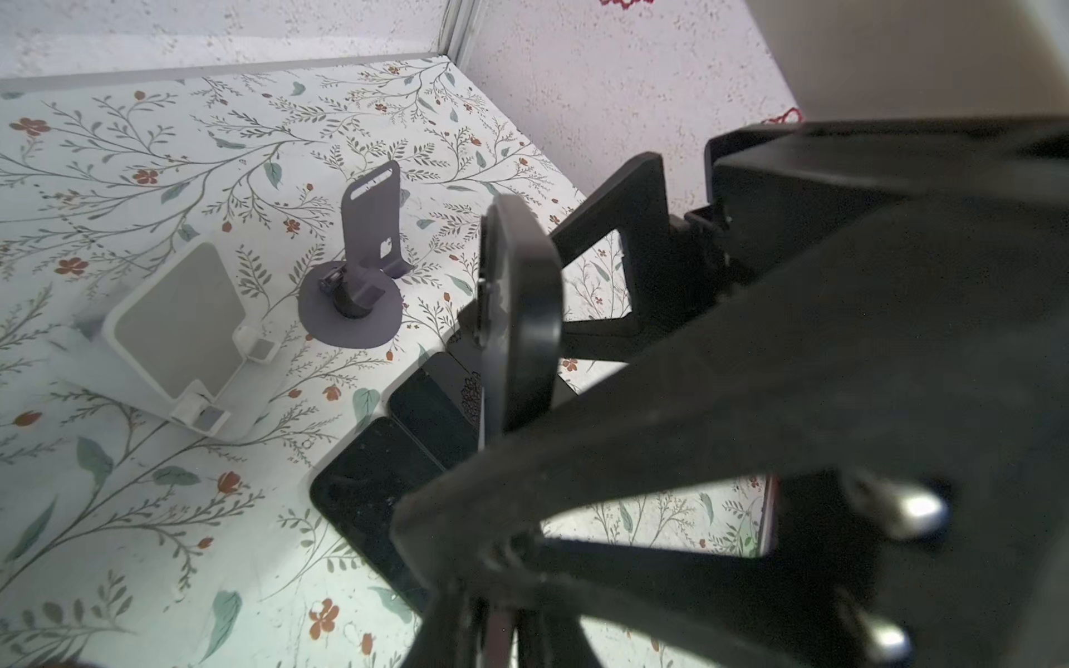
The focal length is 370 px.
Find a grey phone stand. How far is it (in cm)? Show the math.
Location: (351, 295)
Edges: (342, 346), (377, 167)
Size in pixels = sqrt((377 - 342)^2 + (346 - 167)^2) = 182 px
Physical size ≈ 13.8 cm
Depth = focal length * physical size / size in pixels = 370 * 13.8 / 182 = 28.1 cm
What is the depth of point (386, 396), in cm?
29.6
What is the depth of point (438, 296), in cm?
36.3
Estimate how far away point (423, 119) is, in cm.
49.1
